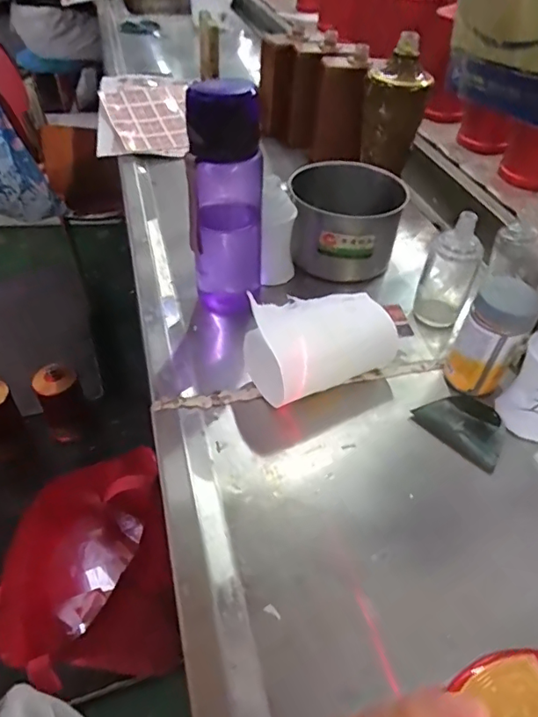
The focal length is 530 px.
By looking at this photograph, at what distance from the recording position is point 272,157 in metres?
0.923

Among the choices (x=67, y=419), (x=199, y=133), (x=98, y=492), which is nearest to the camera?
(x=199, y=133)

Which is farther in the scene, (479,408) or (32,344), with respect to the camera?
(32,344)

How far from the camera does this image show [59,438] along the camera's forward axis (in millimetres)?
1164

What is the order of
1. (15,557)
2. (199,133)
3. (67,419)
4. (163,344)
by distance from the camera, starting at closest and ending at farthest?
1. (199,133)
2. (163,344)
3. (15,557)
4. (67,419)

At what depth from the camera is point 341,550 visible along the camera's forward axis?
0.521 metres

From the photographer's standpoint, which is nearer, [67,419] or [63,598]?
[63,598]

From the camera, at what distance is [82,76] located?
7.274ft

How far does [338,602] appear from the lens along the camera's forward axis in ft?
1.225

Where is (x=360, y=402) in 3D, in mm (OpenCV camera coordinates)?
(90, 43, 518)

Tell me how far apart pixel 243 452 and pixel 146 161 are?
1.933 feet

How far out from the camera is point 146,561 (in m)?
0.694

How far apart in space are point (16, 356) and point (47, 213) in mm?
481

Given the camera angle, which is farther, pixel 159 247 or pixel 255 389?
pixel 159 247

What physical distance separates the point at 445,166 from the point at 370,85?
170mm

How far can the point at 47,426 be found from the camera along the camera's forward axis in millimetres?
1176

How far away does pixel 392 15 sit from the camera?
3.653 ft

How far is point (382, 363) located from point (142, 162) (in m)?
0.562

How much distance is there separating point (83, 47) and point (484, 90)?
229.3 centimetres

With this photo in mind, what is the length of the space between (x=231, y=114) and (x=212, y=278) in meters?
0.192

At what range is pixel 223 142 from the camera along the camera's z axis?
1.486ft

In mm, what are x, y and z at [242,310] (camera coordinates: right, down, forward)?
(-30, -54, 597)

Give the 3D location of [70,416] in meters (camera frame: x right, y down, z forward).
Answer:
(-0.448, 0.130, 1.197)
